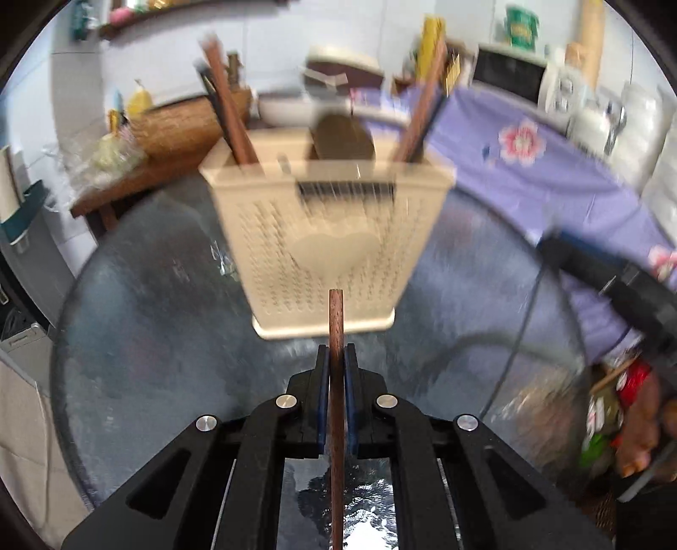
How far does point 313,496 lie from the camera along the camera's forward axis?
139 millimetres

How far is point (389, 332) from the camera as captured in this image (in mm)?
241

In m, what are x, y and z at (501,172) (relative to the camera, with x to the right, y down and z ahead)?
(0.474, -0.325, 0.596)

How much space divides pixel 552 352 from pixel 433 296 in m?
0.178

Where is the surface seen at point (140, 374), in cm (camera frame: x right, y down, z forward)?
(-18.7, 8.5, 18.2)

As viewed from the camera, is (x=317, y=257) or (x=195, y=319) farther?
(x=195, y=319)

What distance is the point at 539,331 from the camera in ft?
0.826

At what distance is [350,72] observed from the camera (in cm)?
67.1

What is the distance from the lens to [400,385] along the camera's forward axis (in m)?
0.206

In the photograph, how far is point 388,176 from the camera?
0.410ft

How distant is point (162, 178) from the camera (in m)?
0.499

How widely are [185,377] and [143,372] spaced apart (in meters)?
0.050

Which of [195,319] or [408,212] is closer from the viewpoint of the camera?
[408,212]

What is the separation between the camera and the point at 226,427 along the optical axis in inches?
2.65

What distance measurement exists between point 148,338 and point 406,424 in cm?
25.7

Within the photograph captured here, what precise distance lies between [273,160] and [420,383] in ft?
0.708

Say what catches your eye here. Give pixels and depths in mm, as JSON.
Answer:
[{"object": "brown wooden chopstick", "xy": [336, 334], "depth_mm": 122}, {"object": "cream perforated utensil holder", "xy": [330, 249], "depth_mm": 158}]

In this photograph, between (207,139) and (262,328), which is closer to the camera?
(262,328)
